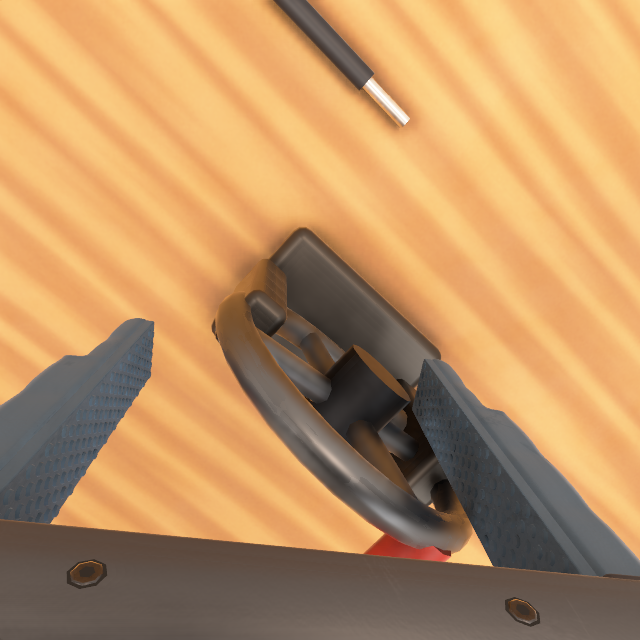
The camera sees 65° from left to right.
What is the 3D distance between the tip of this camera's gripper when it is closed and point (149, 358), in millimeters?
55

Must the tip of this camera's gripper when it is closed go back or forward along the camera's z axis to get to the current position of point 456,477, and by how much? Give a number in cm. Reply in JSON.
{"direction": "back", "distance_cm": 4.7}

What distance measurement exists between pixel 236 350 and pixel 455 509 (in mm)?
88

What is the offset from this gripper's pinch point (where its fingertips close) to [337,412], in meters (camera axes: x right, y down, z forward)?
(0.019, 0.011, -0.039)

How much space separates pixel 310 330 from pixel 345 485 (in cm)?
10.2

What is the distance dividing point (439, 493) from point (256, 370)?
0.09 meters

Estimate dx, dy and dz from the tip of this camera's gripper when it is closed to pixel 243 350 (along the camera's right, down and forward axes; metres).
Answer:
(-0.008, -0.011, -0.069)

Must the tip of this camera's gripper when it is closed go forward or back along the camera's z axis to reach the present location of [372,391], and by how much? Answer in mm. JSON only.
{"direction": "back", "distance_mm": 42}

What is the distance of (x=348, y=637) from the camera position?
6.2 centimetres

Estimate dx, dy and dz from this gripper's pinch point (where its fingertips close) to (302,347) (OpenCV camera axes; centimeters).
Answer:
(0.5, -0.8, 0.8)

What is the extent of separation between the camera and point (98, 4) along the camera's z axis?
216 mm

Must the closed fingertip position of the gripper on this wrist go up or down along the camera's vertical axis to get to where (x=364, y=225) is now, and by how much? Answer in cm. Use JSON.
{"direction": "up", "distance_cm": 6.6}

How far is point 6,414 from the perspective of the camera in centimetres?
11.6

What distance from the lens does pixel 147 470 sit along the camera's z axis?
27.6cm

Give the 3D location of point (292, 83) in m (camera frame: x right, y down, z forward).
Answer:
(-0.012, -0.107, 0.229)

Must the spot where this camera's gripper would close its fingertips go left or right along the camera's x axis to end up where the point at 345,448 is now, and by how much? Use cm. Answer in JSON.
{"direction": "right", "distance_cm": 1.9}

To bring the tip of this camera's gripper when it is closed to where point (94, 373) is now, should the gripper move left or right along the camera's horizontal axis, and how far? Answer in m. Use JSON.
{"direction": "left", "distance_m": 0.052}

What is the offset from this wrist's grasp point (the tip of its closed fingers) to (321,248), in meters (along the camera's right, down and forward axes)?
(0.014, -0.053, 0.029)

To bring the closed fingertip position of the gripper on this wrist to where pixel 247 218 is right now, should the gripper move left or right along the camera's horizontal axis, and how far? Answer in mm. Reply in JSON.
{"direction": "left", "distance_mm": 22}

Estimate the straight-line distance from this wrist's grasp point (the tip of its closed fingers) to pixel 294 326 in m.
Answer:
0.02
